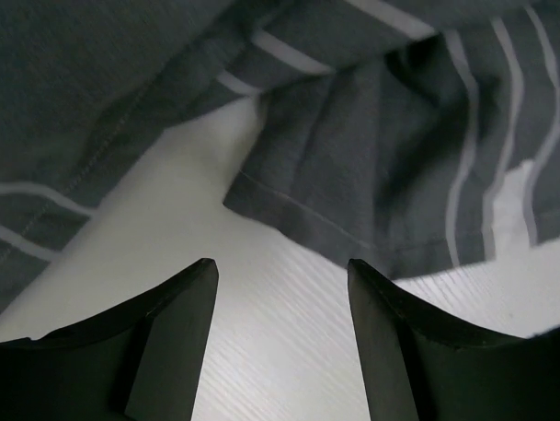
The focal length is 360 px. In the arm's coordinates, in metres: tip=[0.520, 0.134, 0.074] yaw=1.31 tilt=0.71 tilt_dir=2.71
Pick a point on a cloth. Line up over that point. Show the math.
Cloth: at (408, 106)
Going straight down, the gripper lands at: (270, 239)
Error right in the picture: about 0.070 m
Error up in the picture: about 0.068 m
Picture right, in the arm's axes = (cos(yaw), sin(yaw)) = (cos(1.31), sin(1.31)) = (0.258, 0.966)
Picture up, in the arm's axes = (-sin(yaw), cos(yaw)) = (-0.966, 0.258)
Move = error right * picture right + error up * picture up = 0.070 * (0.258, 0.966) + 0.068 * (-0.966, 0.258) = (-0.048, 0.085) m
Target = tip + move = (0.520, 0.134) + (-0.048, 0.085) = (0.472, 0.219) m
Length of the move = sqrt((-0.048)^2 + 0.085^2) = 0.098 m
Lined up before moving (within 0.02 m)? 0.098 >= 0.02, so no
